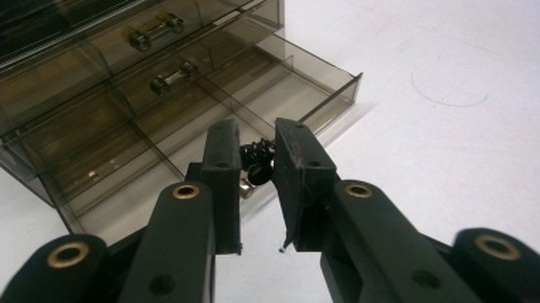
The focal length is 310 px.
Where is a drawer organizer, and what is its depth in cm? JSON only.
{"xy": [88, 112], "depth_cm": 19.5}
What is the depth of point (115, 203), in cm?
21.9
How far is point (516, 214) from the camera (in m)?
0.18
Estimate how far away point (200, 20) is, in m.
0.21
